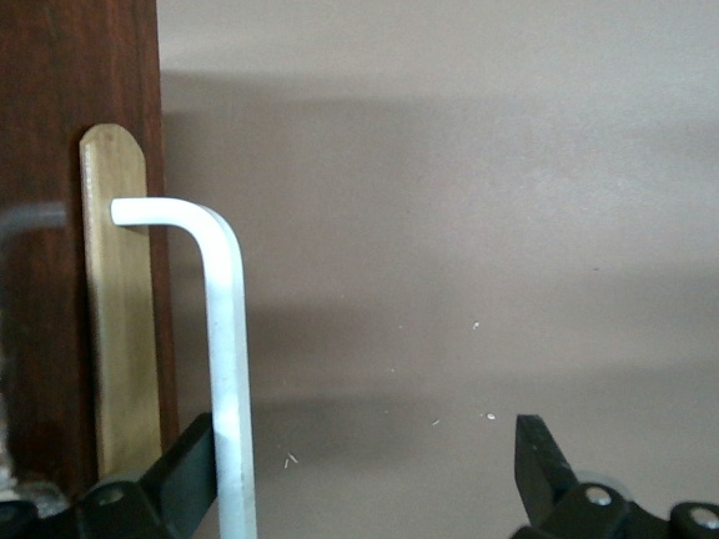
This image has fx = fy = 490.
Q1. In which lateral direction, left or right, does the white handle at x=225, y=366 sit relative to the gripper?
A1. left

